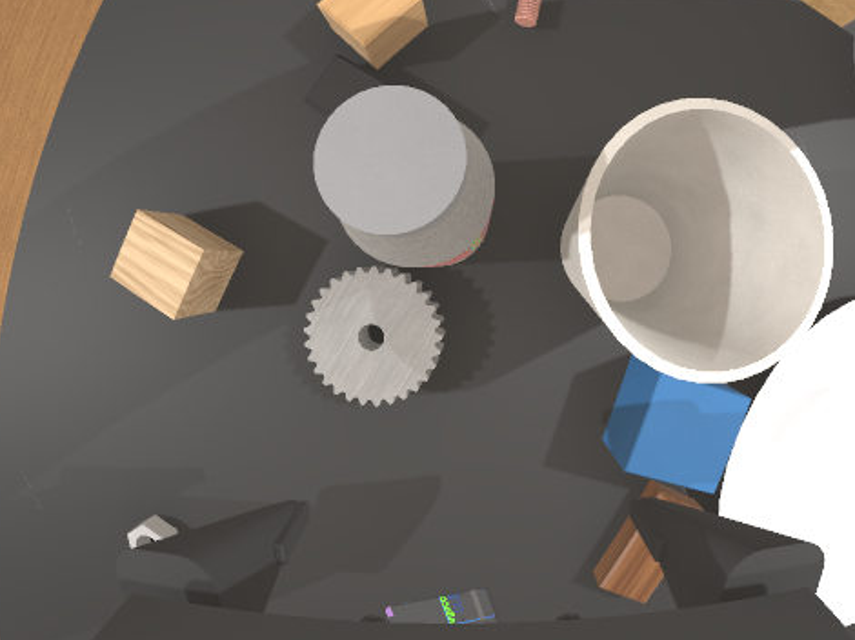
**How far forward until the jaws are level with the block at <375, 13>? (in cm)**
7.0cm

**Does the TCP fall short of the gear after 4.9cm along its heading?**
Yes

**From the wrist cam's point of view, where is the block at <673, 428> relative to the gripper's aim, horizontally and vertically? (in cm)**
7.8cm to the right, 0.7cm up

